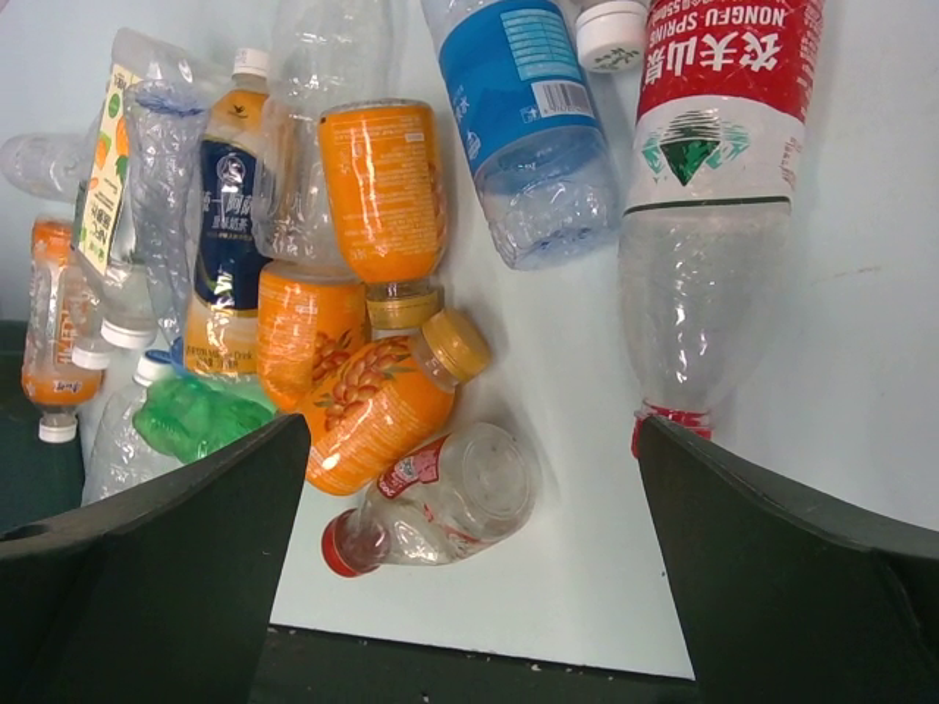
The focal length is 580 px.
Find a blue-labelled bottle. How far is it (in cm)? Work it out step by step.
Pixel: (517, 87)
Edges: (463, 140), (592, 102)
Size in the image = sqrt((592 - 463)^2 + (140 - 102)^2) = 134 px
Actual size ≈ 5.9 cm
Distance from the camera = focal length * actual size / size in the image = 580 * 5.9 / 134 = 25.5 cm
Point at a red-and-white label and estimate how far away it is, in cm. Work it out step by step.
Pixel: (728, 77)
Edges: (641, 95), (806, 113)
Size in the image = sqrt((806 - 641)^2 + (113 - 95)^2) = 166 px
Actual size ≈ 5.8 cm
Distance from the camera = focal length * actual size / size in the image = 580 * 5.8 / 166 = 20.3 cm
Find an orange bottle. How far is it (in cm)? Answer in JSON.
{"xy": [56, 387], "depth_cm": 53.6}
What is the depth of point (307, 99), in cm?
32.5
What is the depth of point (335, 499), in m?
0.403
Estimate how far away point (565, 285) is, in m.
0.299
